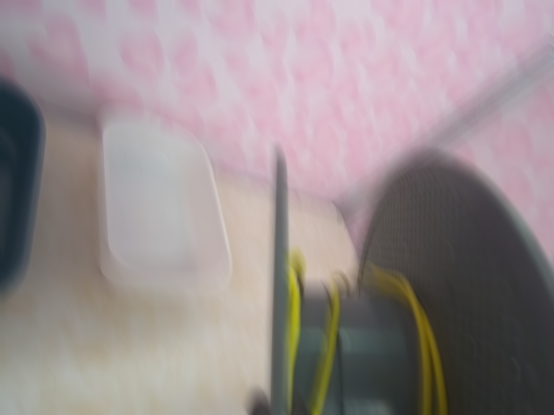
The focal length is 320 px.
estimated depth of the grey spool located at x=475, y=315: 0.096 m
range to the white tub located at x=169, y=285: 0.365 m
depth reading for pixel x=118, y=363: 0.344 m
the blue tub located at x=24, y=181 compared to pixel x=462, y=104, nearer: the blue tub located at x=24, y=181
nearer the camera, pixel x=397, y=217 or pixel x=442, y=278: pixel x=442, y=278
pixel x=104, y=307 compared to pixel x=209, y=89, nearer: pixel x=104, y=307
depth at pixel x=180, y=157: 0.535 m
